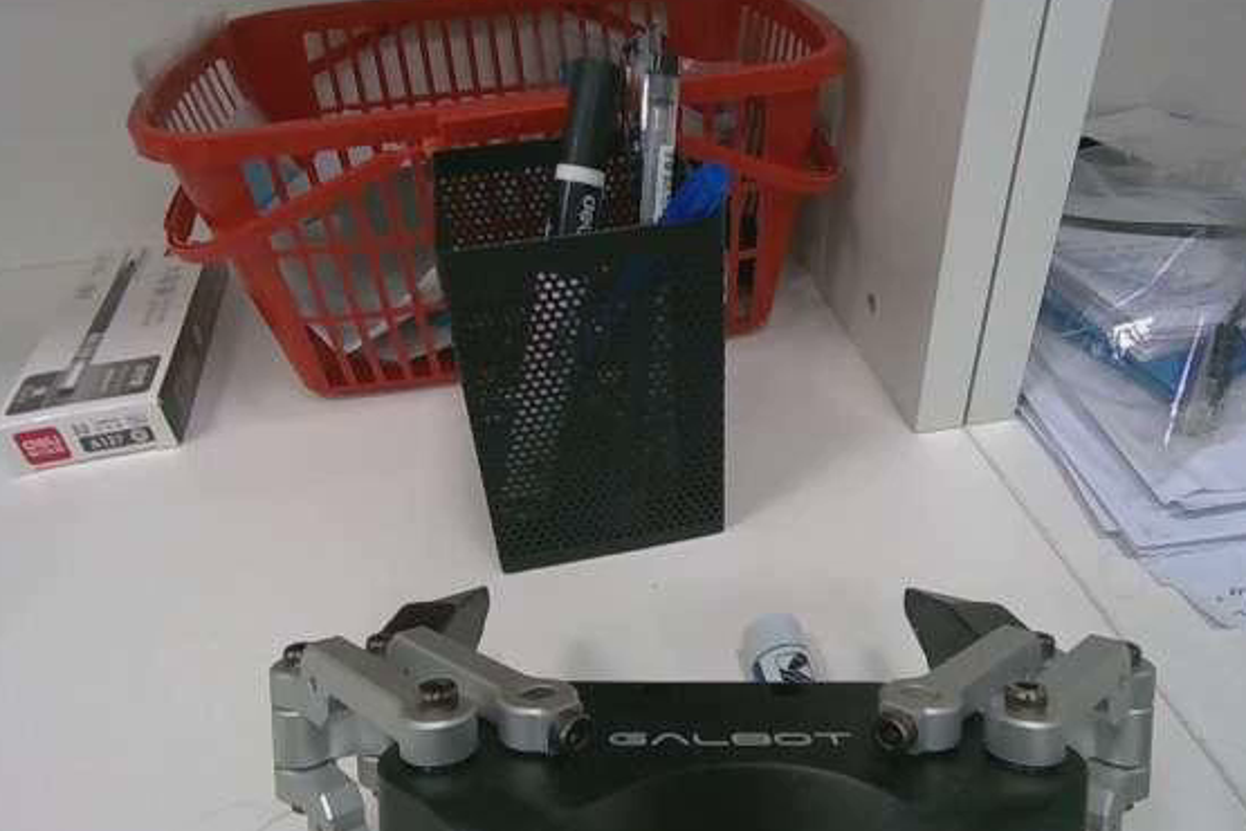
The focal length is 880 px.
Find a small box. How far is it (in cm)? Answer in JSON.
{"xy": [111, 360], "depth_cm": 34.2}
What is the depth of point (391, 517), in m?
0.297
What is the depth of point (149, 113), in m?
0.290
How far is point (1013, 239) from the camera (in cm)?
27.7
